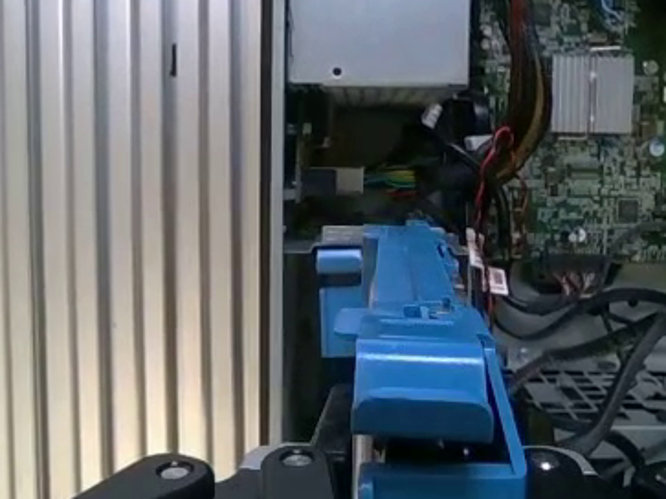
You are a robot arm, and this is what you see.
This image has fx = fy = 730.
How far off is the spot at (180, 367) from whoever took this picture?
Answer: 431 mm
From the camera, how far is the spot at (547, 246)?
Answer: 400 mm
Estimate the distance that separates the spot at (329, 265) and the spot at (547, 246).
Answer: 182 mm
quick q: the spot at (329, 265) farther from cam than the spot at (542, 375)? Yes or no?
Answer: no
